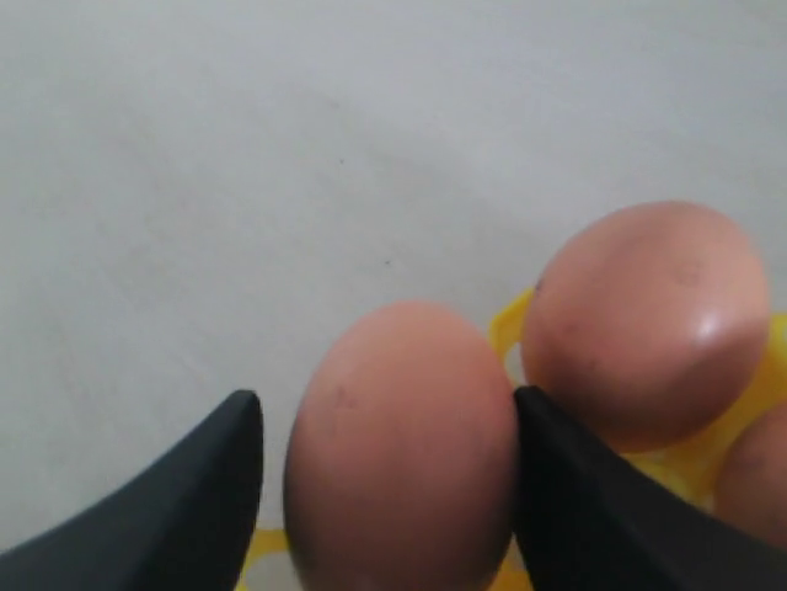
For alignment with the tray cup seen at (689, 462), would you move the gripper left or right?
Right.
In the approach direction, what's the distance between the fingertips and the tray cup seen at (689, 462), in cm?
1.1cm.
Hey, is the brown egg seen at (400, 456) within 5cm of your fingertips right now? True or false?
True.
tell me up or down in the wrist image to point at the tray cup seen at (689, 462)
Down.
